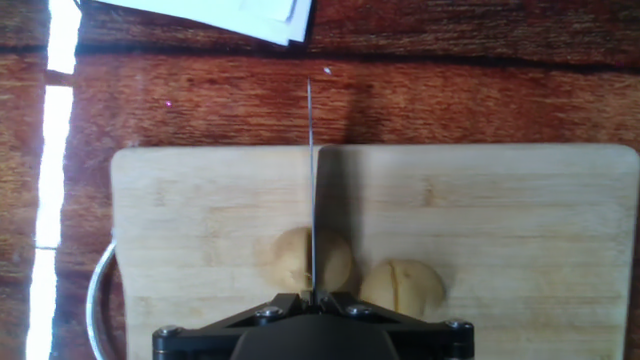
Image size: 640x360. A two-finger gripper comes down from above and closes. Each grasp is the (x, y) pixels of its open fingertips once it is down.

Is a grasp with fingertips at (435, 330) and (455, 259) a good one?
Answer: No

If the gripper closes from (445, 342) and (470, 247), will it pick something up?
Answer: No

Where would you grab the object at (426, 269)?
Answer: [[395, 315], [415, 245]]

